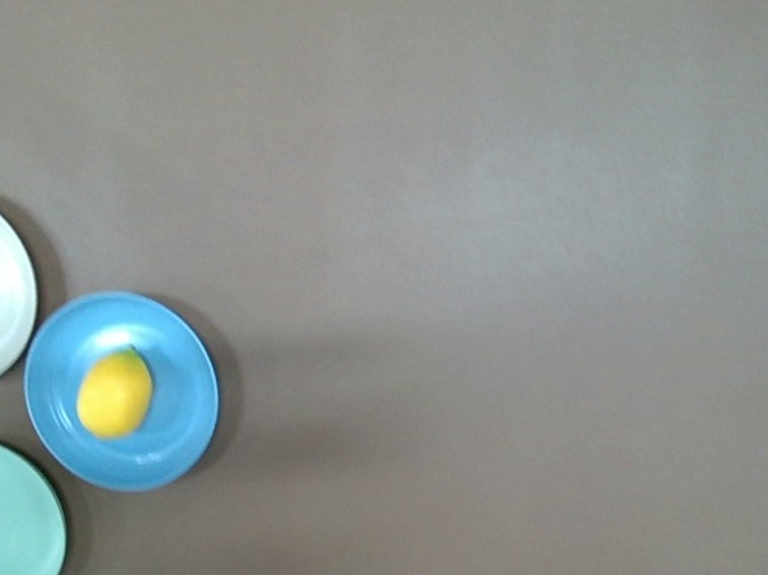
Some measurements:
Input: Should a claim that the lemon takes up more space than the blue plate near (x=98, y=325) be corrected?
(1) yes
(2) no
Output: 1
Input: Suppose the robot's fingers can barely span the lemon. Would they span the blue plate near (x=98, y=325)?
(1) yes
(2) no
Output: 2
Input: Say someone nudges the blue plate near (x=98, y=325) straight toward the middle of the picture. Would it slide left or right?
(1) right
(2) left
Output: 1
